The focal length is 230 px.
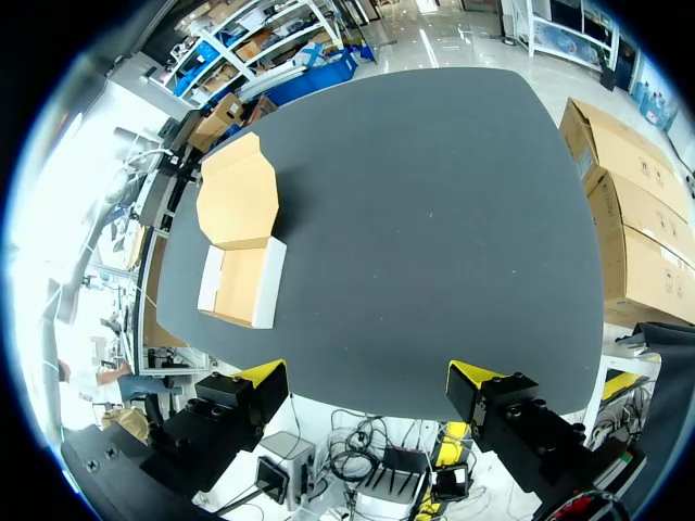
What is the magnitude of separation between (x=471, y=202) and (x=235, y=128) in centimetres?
210.4

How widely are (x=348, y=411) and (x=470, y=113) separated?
113.1cm

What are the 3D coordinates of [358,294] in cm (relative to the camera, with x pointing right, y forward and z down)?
(-0.7, 30.7, 2.3)

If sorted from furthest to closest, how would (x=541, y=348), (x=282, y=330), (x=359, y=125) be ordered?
1. (x=359, y=125)
2. (x=282, y=330)
3. (x=541, y=348)

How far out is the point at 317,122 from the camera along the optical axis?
0.434 metres

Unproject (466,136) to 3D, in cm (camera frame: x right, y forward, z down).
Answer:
(16.8, 29.5, -23.2)

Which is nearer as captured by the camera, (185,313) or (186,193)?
(185,313)

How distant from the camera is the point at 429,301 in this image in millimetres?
271

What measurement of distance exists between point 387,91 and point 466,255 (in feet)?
1.348

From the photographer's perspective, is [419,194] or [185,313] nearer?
[419,194]

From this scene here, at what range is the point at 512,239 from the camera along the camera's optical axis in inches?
9.64

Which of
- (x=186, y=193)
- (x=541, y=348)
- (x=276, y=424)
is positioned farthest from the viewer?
(x=276, y=424)

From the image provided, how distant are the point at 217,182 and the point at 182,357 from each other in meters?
2.011

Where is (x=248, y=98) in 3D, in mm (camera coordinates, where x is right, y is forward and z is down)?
(-1285, 1702, -1991)

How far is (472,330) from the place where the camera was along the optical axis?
0.244 m

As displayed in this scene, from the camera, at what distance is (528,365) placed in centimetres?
20.7

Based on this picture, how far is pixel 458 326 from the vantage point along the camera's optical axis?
0.824 feet

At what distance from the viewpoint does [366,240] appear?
0.320 meters

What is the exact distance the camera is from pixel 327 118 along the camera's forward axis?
423 mm

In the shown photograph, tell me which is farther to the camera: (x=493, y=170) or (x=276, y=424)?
(x=276, y=424)

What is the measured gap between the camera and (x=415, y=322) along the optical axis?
0.272m

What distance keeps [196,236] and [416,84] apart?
0.705 meters

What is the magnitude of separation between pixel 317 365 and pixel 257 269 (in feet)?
0.675
